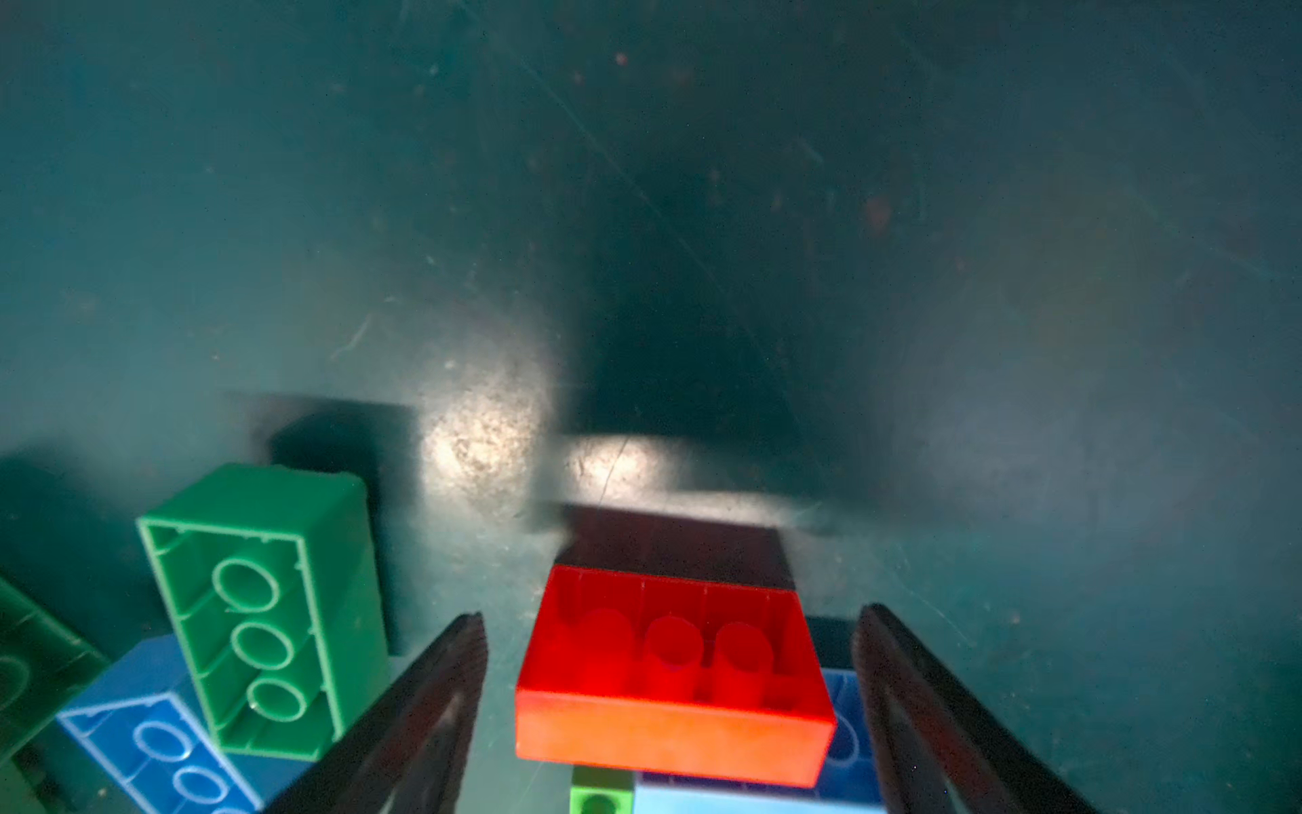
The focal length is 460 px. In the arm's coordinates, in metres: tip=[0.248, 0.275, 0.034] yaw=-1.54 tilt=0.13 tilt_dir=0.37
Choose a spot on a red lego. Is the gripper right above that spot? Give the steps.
Red lego: at (673, 676)
Going straight down, the gripper lands at: (646, 625)
Gap right in the picture ≈ 0.006 m
Gap up in the picture ≈ -0.005 m
Picture right, in the arm's axes = (cos(yaw), sin(yaw)) = (cos(-1.54), sin(-1.54)) = (0.031, -1.000)
Picture up, in the arm's axes = (-sin(yaw), cos(yaw)) = (1.000, 0.031)
Move = gap right × picture right + gap up × picture up = 0.006 × (0.031, -1.000) + (-0.005) × (1.000, 0.031) = (-0.005, -0.006) m
New position = tip + move = (0.248, 0.275) + (-0.005, -0.006) = (0.243, 0.269) m
Distance to move = √((-0.005)² + (-0.006)²) = 0.008 m
Lined up (within 0.02 m)? 0.008 < 0.02, so yes
